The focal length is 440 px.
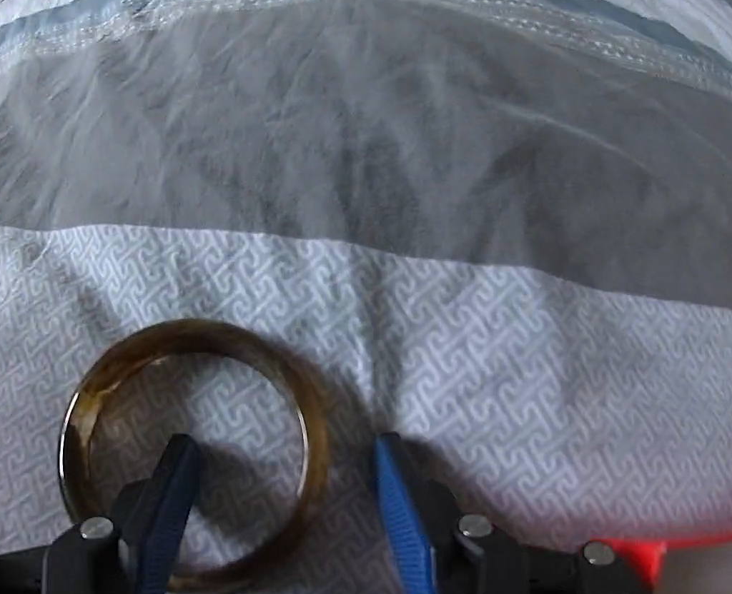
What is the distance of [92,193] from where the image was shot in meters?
0.139

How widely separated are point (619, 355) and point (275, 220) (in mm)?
111

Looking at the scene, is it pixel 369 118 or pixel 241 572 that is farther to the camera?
pixel 369 118

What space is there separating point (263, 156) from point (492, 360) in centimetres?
9.8

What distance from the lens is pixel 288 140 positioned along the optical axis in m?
0.146

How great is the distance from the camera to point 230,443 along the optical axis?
10.1 centimetres

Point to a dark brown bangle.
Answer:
(191,333)

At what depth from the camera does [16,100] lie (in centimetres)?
18.5

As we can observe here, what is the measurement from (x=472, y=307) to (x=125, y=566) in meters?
0.103

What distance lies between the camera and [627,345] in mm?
116

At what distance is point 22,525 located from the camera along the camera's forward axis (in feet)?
0.275

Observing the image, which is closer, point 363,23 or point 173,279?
point 173,279

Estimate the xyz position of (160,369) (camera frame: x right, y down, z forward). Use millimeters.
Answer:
(-56, 20, 109)

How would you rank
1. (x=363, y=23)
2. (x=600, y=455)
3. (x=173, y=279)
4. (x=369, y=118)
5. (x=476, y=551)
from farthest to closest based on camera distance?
(x=363, y=23), (x=369, y=118), (x=173, y=279), (x=600, y=455), (x=476, y=551)

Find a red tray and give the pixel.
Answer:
(643, 552)

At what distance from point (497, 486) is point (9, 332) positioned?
0.158 metres

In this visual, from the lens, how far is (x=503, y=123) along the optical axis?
15.2 centimetres

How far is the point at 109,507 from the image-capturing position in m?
0.091

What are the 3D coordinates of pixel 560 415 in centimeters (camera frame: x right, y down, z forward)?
(5.3, 3.0, 10.6)
